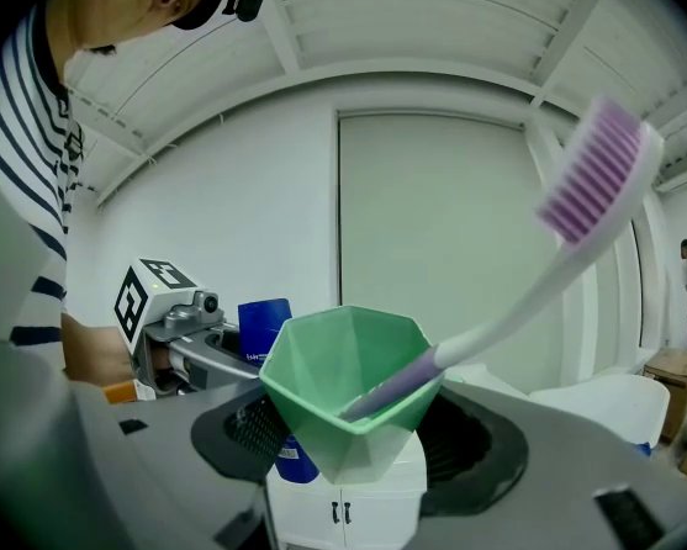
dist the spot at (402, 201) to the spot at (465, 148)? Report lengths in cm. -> Best guess: 67 cm.
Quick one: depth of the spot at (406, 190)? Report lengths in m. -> 1.04 m or so.
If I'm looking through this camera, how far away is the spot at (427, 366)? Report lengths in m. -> 0.05 m from the camera.
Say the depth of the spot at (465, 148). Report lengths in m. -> Estimated at 1.01 m.
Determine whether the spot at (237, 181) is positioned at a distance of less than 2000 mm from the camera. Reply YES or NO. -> YES
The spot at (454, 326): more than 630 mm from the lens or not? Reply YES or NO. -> YES
